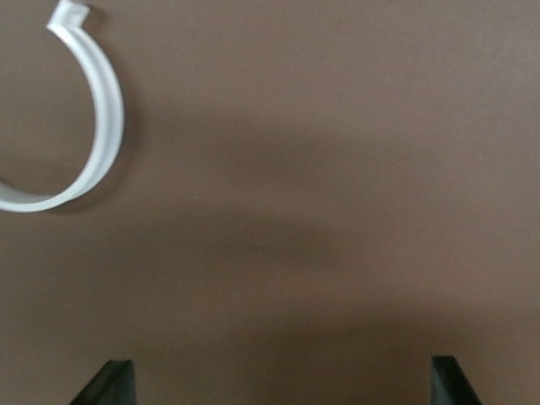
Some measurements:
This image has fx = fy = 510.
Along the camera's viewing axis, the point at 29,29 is 16.1 inches out.
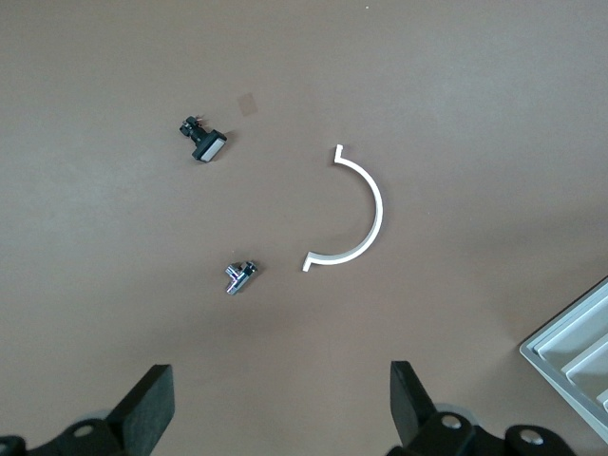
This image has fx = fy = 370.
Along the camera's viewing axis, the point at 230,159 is 21.9 inches out.
